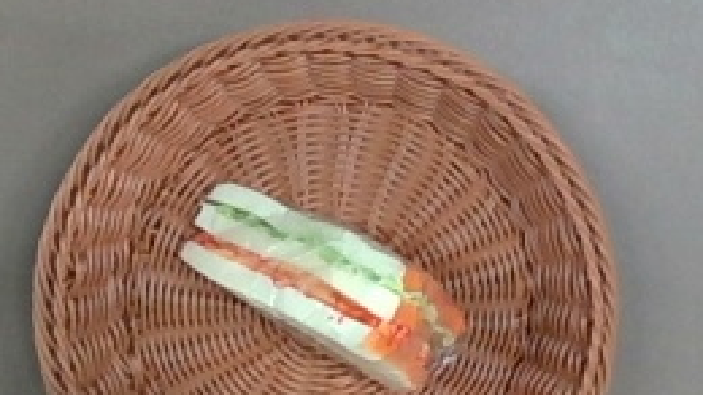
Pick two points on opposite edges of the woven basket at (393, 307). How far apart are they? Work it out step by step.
Actual size ≈ 29.1 cm
Edge pixels: (36, 307), (615, 307)
Apparent size = 615 − 36 = 579 px
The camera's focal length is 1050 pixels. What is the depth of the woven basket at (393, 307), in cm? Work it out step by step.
Depth = focal length × actual size ÷ apparent size = 1050 × 29.1 ÷ 579 = 52.8 cm
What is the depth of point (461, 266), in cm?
56.6
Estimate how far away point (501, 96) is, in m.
0.517
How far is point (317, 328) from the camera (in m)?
0.467
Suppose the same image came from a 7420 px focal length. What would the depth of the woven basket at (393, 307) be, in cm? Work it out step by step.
Depth = focal length × actual size ÷ apparent size = 7420 × 29.1 ÷ 579 = 372.9 cm
